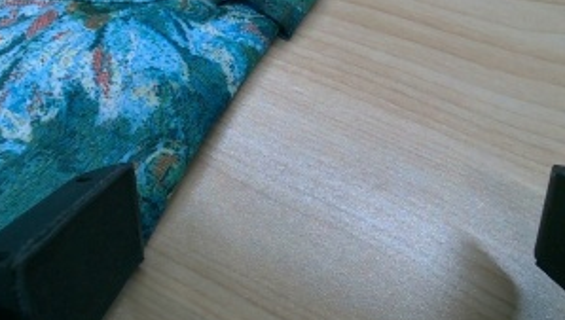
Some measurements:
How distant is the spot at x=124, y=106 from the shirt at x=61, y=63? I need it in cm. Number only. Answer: 3
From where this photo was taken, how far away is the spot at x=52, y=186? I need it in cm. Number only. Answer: 10
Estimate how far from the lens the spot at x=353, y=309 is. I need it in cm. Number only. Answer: 10
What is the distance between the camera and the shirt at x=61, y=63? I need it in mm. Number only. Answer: 116
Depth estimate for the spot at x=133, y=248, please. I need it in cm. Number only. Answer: 9
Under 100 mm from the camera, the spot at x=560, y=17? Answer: no
